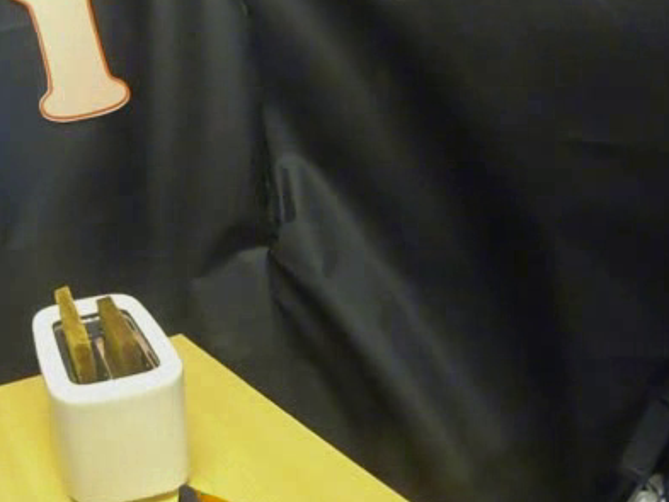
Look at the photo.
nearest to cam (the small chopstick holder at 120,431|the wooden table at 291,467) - the small chopstick holder
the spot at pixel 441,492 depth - 0.928 m
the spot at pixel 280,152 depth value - 1.055 m
